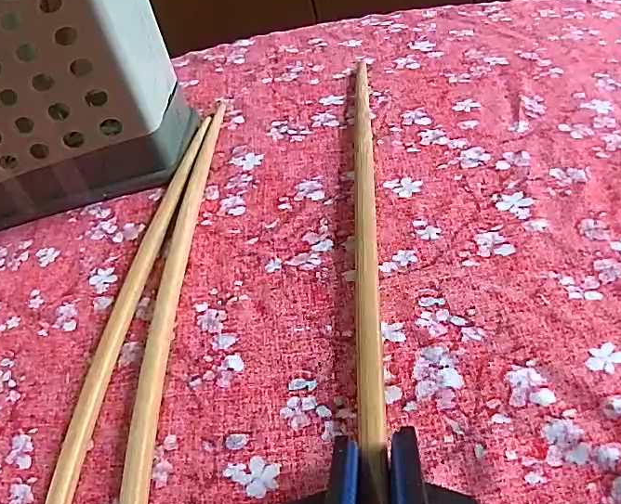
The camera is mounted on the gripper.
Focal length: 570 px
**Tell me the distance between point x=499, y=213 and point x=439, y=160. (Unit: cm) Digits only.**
3.7

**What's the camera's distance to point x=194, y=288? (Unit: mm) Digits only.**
185

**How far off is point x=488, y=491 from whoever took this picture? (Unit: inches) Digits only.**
4.6

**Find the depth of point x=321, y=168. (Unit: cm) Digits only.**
21.7

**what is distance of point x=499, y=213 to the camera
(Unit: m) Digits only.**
0.178

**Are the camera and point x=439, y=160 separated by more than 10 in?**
no

